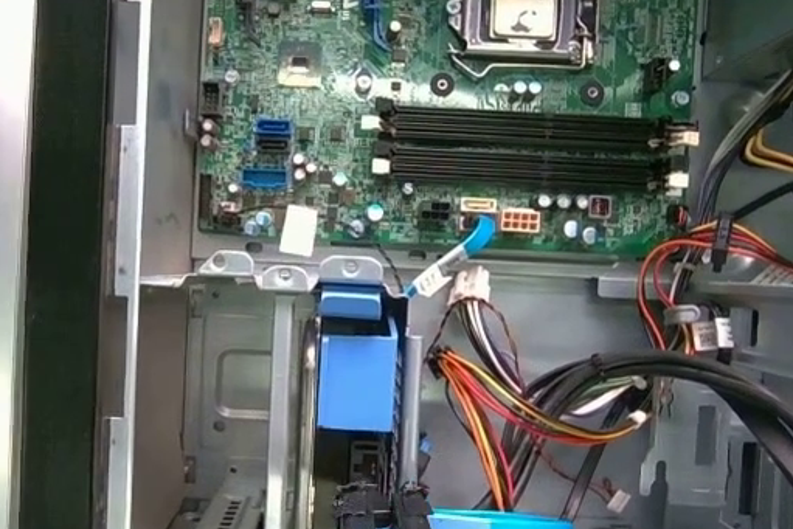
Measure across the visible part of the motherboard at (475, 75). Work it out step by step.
True size: about 25.0 cm
Edges: (202, 69), (692, 81)
Size in the image = sqrt((692 - 202)^2 + (81 - 69)^2) = 490 px
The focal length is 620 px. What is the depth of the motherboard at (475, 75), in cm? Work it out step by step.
Distance = focal length * true size / size in the image = 620 * 25.0 / 490 = 31.6 cm
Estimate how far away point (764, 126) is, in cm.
29.0
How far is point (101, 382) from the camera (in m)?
0.16
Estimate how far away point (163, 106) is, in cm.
26.4
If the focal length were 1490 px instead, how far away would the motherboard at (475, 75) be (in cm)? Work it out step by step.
Distance = focal length * true size / size in the image = 1490 * 25.0 / 490 = 76.0 cm
